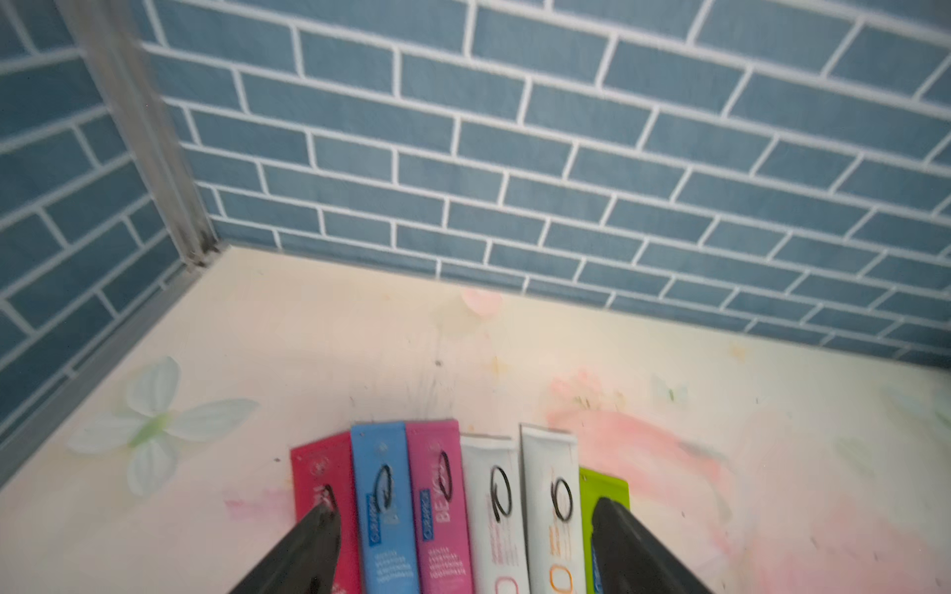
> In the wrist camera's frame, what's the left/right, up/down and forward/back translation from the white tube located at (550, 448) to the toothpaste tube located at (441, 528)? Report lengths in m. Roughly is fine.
left by 0.09 meters, down by 0.02 meters, back by 0.07 meters
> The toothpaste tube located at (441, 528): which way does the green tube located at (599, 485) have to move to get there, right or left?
left
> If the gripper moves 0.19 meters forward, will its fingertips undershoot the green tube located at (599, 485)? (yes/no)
no
